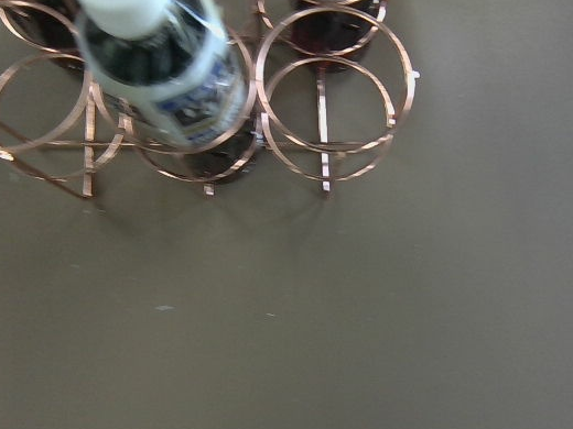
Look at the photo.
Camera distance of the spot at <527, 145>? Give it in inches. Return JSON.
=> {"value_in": 15.9}
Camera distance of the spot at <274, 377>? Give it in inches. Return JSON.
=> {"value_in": 14.4}
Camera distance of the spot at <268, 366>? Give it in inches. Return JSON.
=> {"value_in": 14.5}
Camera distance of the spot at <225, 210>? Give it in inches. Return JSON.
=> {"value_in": 15.4}
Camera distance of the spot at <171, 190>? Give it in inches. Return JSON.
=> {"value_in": 15.5}
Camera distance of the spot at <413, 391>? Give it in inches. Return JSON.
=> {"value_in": 14.4}
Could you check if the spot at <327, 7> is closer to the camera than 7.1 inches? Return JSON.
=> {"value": false}
